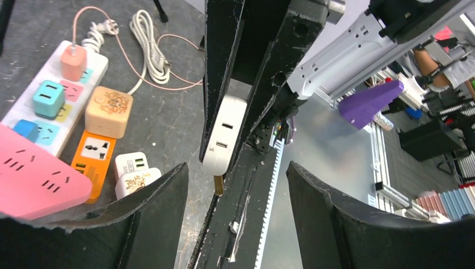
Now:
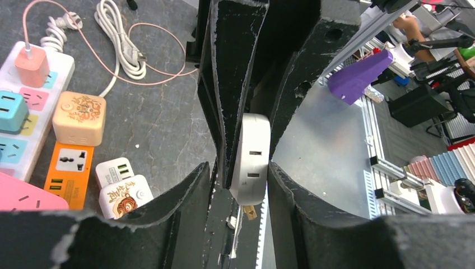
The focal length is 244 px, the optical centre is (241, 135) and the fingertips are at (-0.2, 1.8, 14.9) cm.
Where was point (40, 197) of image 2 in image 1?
[70, 174]
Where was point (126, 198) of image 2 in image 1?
[141, 186]
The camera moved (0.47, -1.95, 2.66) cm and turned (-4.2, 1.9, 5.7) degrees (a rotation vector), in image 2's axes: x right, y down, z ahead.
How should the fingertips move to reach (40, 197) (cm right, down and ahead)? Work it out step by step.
Same point in image 1: (70, 174)
Lens distortion: small
Without the rotation = (70, 174) rotated by (4.2, -1.9, -5.7) degrees = (64, 174)
Parallax in x = 64 − 40 = 24 px
Pixels from centre = 64 − 241 = -177 px
Depth = (focal length × move right − pixels from centre × move ahead) / parallax = (244 × 0.47 − (-177) × 2.66) / 24 = (114.68 − (-470.82)) / 24 = 585.5 / 24 = 24.4 cm
Right of the camera ≈ -20.4 cm
Down from the camera ≈ 6.3 cm
Offset = (right, down, depth) − fingertips = (-20.4, 6.3, 24.4) − (-0.2, 1.8, 14.9) = (-20.2, 4.5, 9.5) cm
Would closing now pinch that exact spot? no
